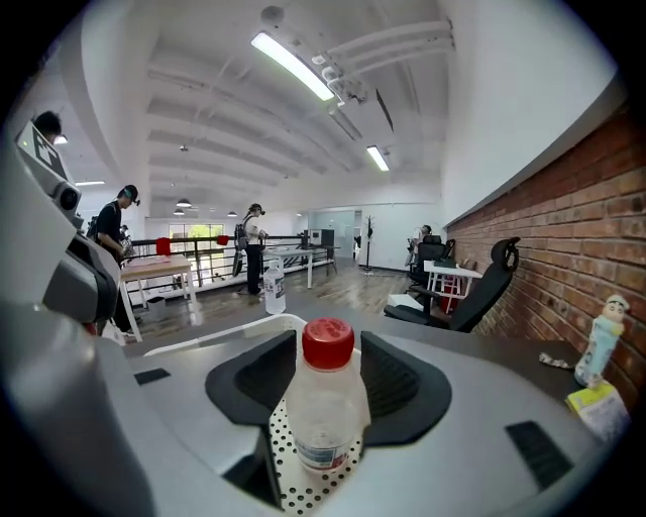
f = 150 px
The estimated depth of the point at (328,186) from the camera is 5.45 m.
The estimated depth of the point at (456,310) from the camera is 0.84 m.
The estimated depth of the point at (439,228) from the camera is 3.61 m.
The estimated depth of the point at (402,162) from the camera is 3.54 m.
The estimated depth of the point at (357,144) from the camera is 3.48 m.
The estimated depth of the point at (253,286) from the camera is 2.55 m.
